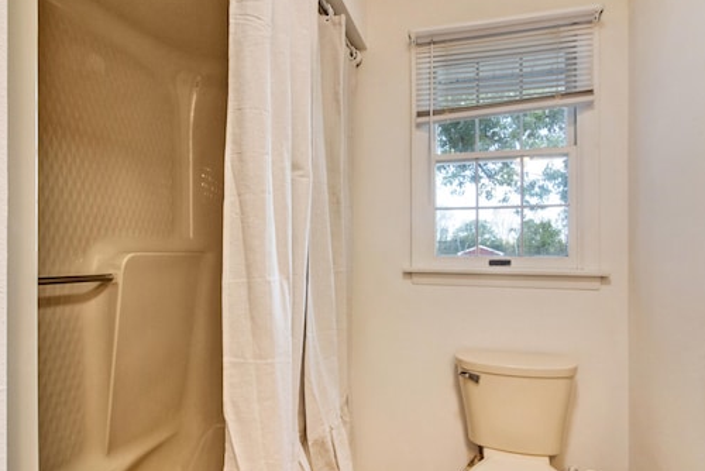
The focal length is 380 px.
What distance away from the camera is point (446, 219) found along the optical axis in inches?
66.2

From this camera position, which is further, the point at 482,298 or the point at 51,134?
the point at 482,298

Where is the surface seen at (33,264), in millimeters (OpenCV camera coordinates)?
(-381, 36, 462)

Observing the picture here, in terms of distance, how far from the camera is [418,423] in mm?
1606

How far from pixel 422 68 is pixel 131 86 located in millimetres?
1131

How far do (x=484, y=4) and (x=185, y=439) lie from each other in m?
2.01

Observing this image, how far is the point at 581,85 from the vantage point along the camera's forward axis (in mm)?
1493

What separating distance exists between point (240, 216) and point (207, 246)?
0.41m

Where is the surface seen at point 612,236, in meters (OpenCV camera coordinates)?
(1.02, 0.01, 1.44)

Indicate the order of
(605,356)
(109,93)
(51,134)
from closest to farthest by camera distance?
(51,134)
(109,93)
(605,356)

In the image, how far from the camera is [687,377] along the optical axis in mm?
997

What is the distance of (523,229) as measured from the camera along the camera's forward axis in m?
1.57

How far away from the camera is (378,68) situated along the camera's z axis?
5.79 feet

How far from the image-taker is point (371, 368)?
1.69m

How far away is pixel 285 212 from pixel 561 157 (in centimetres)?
122

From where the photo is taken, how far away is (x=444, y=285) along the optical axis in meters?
1.62

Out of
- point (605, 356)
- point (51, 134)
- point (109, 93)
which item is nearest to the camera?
point (51, 134)

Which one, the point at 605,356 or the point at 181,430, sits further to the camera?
the point at 605,356

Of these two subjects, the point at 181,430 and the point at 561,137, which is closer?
the point at 181,430

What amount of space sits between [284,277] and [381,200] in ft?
2.86

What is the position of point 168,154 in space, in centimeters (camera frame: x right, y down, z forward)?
(-60, -26, 127)

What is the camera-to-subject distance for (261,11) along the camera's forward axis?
910 millimetres

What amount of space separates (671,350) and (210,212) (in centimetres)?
148
